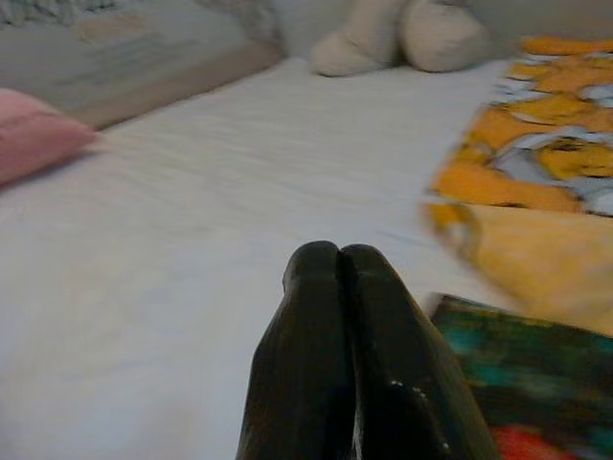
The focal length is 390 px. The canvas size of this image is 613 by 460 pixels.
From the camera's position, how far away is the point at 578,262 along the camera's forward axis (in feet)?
0.954

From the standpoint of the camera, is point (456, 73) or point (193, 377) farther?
point (456, 73)

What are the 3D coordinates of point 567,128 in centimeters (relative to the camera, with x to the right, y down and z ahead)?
(36.9, -14.0, 54.9)

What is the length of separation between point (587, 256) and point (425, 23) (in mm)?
805

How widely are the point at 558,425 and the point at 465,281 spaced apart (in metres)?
0.139

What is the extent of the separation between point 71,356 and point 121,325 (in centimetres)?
4.6

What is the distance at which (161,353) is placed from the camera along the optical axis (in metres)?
0.330

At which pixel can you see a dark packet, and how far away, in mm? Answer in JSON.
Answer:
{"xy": [523, 374], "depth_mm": 243}

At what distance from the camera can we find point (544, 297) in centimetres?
28.5

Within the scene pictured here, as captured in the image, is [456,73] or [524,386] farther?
[456,73]

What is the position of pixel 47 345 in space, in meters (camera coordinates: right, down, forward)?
(-0.238, 0.108, 0.359)

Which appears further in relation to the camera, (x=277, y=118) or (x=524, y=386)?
(x=277, y=118)

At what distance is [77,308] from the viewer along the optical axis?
1.294ft

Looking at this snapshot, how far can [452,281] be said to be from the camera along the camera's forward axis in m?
0.343

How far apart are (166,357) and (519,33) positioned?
109.3 centimetres

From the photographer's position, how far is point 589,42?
0.884m

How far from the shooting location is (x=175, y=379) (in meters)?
0.307

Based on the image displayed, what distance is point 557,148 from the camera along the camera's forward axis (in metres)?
0.506
